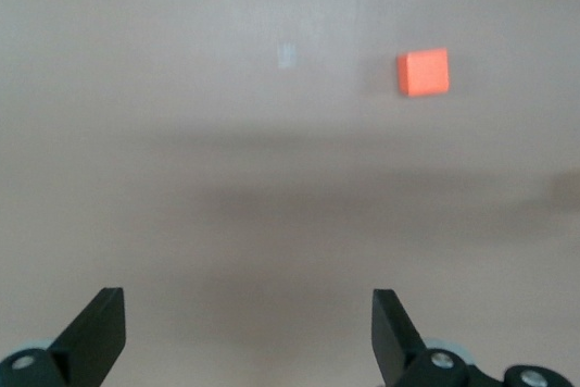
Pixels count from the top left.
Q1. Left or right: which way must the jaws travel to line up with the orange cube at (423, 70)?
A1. right

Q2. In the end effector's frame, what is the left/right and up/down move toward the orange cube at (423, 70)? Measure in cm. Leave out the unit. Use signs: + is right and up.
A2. 19.0, 11.6

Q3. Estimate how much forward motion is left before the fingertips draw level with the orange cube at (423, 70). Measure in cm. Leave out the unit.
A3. 36.2

